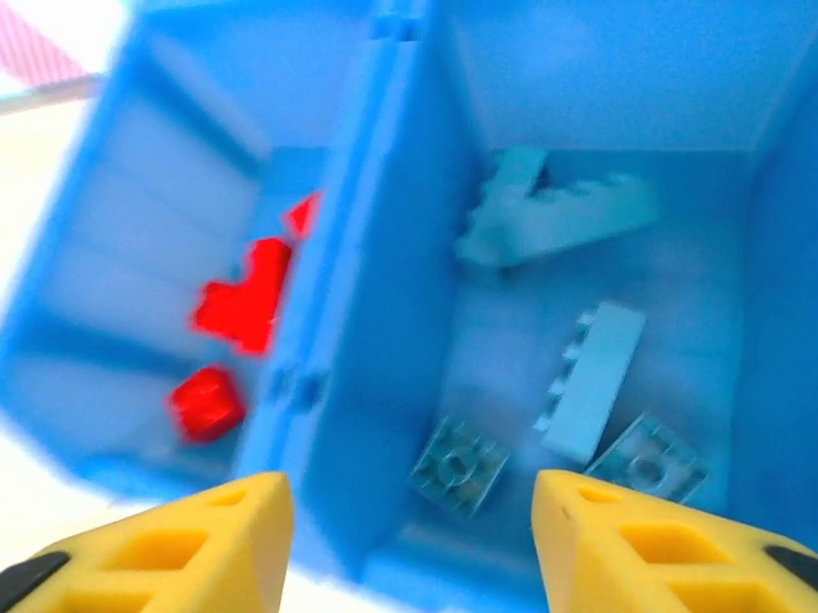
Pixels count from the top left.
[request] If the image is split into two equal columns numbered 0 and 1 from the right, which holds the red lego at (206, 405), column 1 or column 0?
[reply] column 1
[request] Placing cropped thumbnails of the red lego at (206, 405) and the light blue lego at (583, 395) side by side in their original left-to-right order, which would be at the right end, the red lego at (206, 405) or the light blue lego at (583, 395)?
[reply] the light blue lego
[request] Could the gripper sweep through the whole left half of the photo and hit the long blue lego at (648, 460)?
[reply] no
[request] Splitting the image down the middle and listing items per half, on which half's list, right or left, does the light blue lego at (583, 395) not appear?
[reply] left
